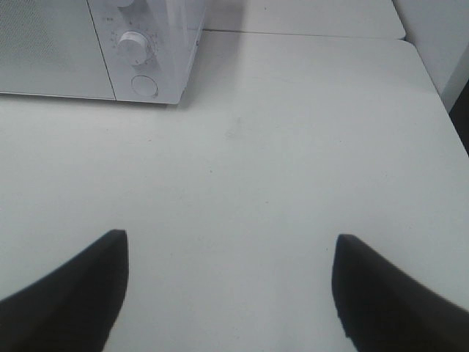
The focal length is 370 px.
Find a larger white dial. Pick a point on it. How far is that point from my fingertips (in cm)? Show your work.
Where the fingertips would meet: pixel (235, 258), depth ≈ 12.0 cm
Larger white dial: pixel (134, 47), depth ≈ 44.5 cm
Ahead = object depth − fingertip depth = 44.5 − 12.0 = 32.5 cm
Right of the fingertips ≈ -12.1 cm
Down from the fingertips ≈ -17.1 cm
Total distance = √(ahead² + right² + down²) = √(32.5² + (-12.1)² + (-17.1)²) = 38.7 cm
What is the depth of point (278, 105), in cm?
54.6
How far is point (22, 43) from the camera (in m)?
0.472
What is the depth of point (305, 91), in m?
0.568
